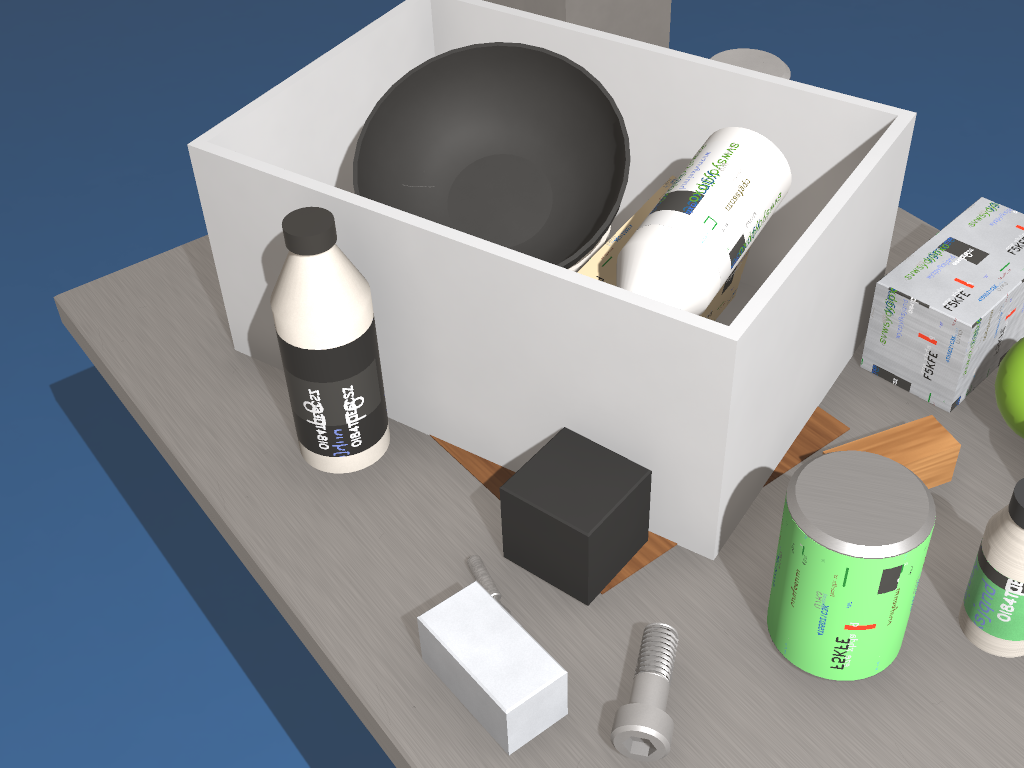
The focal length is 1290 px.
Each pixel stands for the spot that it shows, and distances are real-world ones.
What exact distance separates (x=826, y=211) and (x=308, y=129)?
0.368 metres

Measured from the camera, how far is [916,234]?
1.003m

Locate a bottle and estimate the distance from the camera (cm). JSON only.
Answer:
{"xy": [329, 348], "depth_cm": 76.0}

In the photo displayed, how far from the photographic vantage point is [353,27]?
267.5 cm

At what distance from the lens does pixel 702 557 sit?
0.768 meters

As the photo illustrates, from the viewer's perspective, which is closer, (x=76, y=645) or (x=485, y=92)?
(x=485, y=92)

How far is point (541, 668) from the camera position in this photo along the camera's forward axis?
2.179 ft

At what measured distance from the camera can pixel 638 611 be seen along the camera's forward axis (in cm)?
73.9

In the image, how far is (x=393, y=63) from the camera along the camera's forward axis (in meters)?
0.955

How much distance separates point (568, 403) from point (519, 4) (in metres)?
1.831

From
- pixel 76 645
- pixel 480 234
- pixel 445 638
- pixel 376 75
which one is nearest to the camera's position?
pixel 445 638

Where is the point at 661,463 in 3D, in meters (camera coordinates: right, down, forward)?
(0.086, 0.046, 0.740)

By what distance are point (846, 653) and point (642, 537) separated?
0.142 m

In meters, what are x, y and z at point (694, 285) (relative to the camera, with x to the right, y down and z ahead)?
(0.108, -0.058, 0.765)

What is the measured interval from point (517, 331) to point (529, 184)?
0.614ft

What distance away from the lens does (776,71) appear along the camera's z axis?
95.4cm

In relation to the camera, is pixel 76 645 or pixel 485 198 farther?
pixel 76 645

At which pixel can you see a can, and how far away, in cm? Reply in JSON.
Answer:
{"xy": [848, 563], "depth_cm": 63.2}

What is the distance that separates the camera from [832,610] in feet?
2.160
